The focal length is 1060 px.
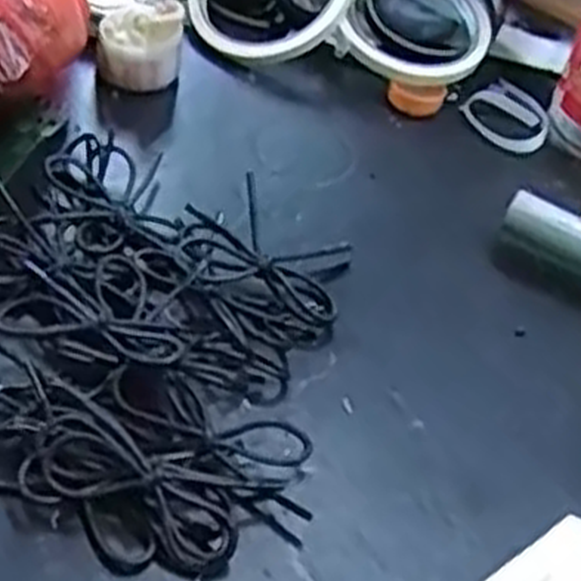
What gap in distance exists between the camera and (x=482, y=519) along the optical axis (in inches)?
15.48

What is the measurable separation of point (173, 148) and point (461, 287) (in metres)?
0.157

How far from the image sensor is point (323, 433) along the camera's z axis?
0.402 m

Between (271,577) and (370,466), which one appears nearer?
(271,577)

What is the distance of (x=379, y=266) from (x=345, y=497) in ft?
0.392

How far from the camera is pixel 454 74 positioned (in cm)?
56.9

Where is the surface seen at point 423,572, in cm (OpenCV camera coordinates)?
(4.5, 9.6, 37.4)

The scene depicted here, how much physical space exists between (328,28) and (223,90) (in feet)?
0.218

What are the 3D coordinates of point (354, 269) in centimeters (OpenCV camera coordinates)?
(2.8, -0.9, 46.4)

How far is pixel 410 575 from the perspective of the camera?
0.372 metres

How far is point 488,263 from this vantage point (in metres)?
0.485

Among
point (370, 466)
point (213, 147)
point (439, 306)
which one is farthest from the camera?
point (213, 147)

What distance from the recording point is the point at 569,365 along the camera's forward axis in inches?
17.81

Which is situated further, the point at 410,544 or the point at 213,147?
the point at 213,147

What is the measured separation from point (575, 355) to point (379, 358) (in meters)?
0.089

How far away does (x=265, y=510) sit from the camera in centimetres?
37.9

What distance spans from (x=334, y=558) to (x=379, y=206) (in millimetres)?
185

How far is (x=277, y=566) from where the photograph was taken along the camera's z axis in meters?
0.362

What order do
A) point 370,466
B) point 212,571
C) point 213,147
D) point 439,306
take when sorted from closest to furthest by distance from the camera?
1. point 212,571
2. point 370,466
3. point 439,306
4. point 213,147

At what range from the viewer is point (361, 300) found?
0.454 m

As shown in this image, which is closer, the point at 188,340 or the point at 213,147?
the point at 188,340

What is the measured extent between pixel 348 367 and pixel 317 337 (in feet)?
0.058

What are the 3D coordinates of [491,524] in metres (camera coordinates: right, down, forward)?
(0.072, 0.084, 0.393)
